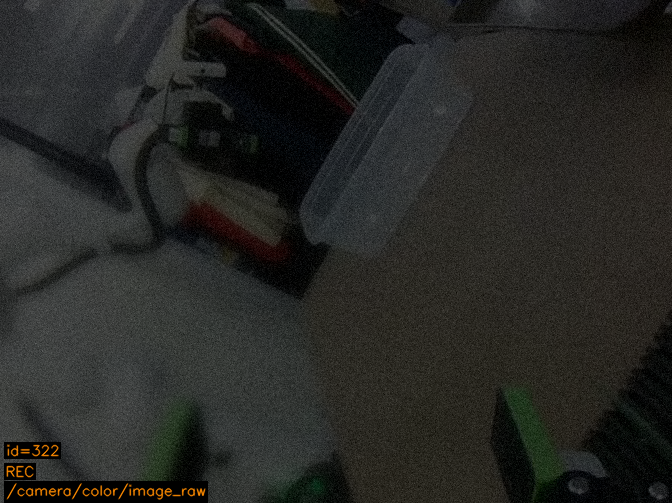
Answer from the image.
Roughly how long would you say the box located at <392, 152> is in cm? About 29.7 cm, I think.
